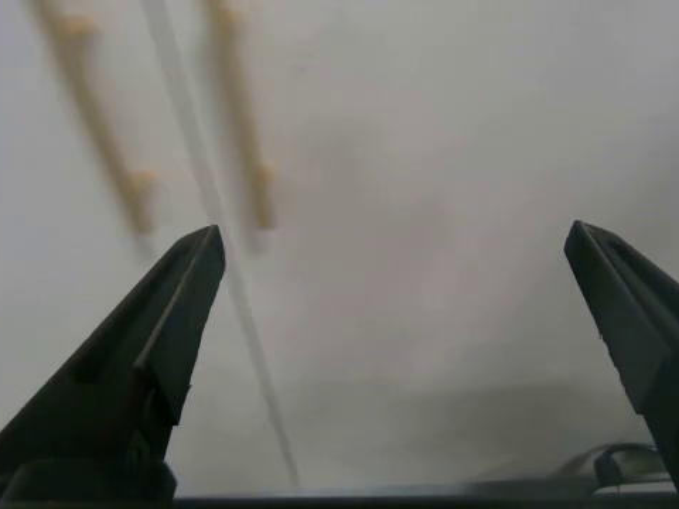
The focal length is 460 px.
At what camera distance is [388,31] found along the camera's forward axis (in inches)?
9.19

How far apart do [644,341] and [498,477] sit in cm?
59.3

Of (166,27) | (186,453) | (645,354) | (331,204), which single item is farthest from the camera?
(186,453)

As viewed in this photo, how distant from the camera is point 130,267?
1.096 ft

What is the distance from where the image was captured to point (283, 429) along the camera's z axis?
487mm

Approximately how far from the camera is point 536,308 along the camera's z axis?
0.373 meters

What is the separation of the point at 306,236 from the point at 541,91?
0.566 feet

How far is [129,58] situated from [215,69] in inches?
1.73

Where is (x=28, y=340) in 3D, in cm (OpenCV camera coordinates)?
(-25.2, 7.0, 38.1)

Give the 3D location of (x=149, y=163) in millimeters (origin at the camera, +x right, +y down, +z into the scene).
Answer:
(-114, -55, 281)

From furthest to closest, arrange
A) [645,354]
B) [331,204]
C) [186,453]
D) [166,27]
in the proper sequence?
[186,453]
[331,204]
[166,27]
[645,354]

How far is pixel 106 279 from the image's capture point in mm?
341

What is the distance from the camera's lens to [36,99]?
255 millimetres

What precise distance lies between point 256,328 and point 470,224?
191mm

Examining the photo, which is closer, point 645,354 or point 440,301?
point 645,354

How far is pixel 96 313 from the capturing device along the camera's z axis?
364 mm

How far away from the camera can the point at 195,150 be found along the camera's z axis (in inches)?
10.85

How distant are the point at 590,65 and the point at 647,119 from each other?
0.057m

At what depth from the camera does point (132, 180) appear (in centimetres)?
28.9

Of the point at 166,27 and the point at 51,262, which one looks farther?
the point at 51,262

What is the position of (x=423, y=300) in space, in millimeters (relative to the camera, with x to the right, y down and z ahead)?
(69, 36, 362)

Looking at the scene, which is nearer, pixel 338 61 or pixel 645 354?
pixel 645 354

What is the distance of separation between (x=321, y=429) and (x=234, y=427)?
0.092 m
